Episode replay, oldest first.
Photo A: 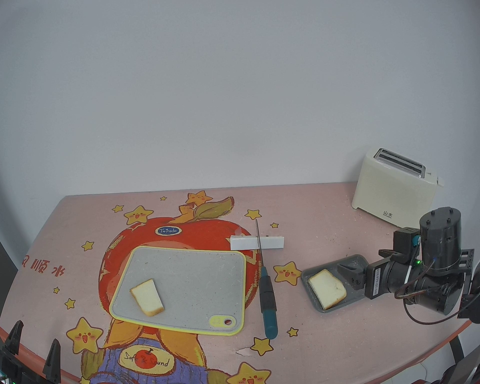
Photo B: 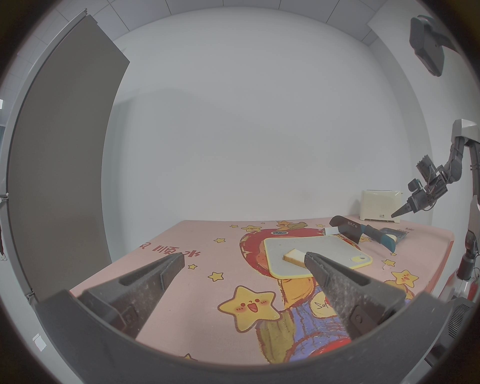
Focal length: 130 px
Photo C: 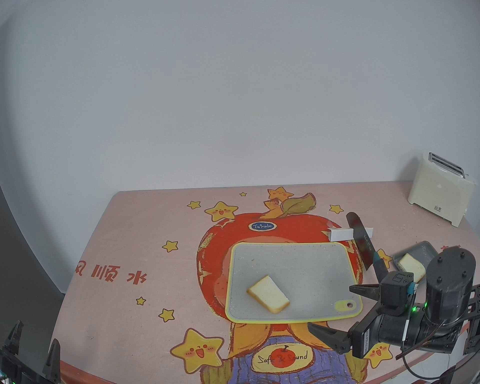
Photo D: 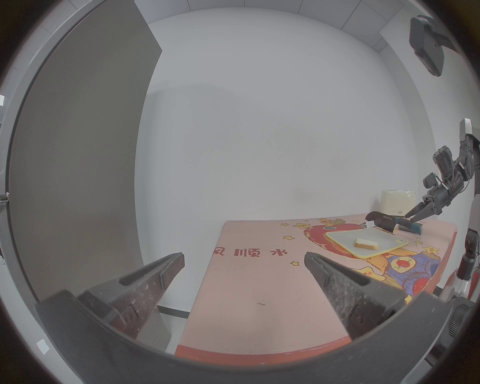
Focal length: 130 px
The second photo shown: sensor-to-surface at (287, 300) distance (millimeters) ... 156
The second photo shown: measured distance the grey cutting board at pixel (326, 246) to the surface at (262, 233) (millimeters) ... 227
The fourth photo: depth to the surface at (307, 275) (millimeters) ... 211
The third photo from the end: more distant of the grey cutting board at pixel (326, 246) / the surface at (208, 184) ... surface at (208, 184)
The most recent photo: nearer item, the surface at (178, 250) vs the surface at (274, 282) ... surface at (274, 282)
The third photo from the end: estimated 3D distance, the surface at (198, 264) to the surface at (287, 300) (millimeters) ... 195
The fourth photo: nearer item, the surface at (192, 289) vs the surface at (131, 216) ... surface at (131, 216)
